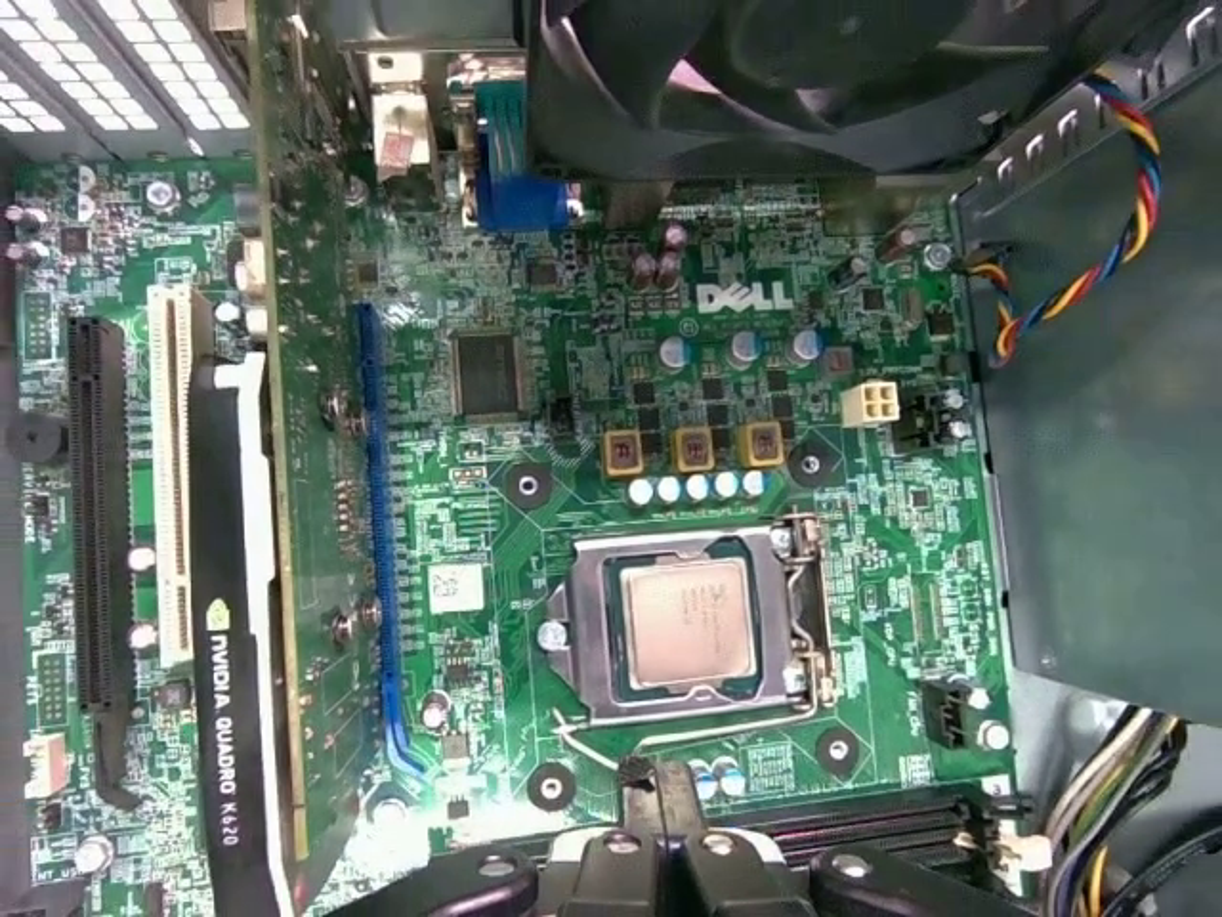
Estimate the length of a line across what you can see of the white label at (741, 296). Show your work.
Actual size ~ 2.4 cm
Edge pixels: (698, 298), (785, 296)
Apparent size = sqrt((785 - 698)**2 + (298 - 296)**2) = 87 px
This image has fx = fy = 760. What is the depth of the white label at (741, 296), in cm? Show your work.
Depth = focal length * actual size / apparent size = 760 * 2.4 / 87 = 21.0 cm
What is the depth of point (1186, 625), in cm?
15.8
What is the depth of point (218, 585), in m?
0.115
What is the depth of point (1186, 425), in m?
0.154
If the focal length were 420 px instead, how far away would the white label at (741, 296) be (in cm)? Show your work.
Depth = focal length * actual size / apparent size = 420 * 2.4 / 87 = 11.6 cm
